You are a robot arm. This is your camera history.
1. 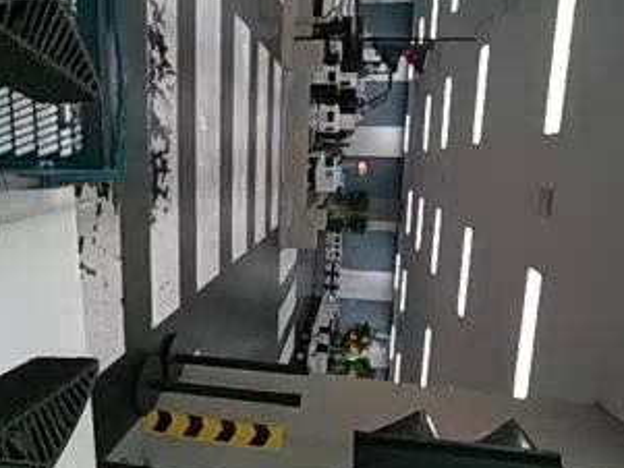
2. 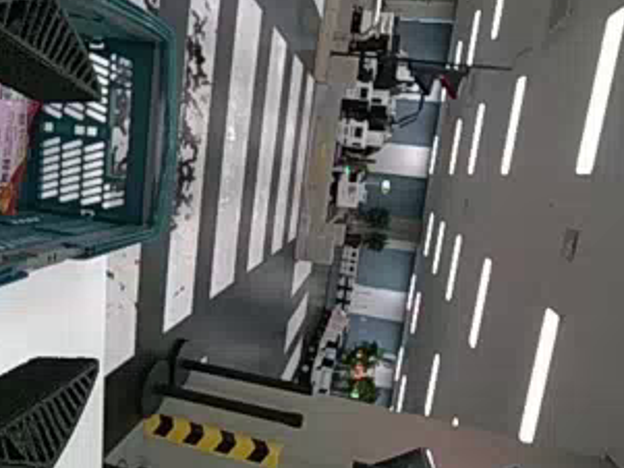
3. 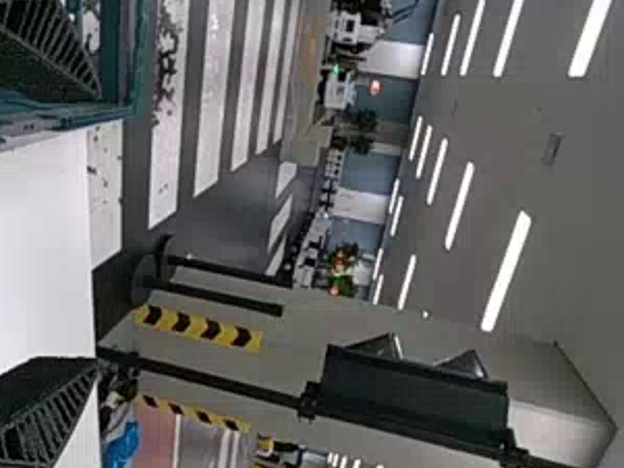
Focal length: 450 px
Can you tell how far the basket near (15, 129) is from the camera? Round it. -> 0.3m
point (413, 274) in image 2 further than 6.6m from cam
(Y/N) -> Y
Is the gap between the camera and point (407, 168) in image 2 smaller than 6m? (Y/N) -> N
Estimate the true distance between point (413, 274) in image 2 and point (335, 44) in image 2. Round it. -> 7.6m
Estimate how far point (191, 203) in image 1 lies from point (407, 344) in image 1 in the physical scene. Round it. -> 8.9m
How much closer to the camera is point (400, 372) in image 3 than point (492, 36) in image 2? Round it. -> 6.4m
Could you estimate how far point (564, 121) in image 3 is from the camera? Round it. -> 3.8m
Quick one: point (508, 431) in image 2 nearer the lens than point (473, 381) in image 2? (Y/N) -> Y
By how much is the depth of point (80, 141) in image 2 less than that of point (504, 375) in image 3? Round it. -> 2.3m
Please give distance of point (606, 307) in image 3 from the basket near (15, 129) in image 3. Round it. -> 3.2m
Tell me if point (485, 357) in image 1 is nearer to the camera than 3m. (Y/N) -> N
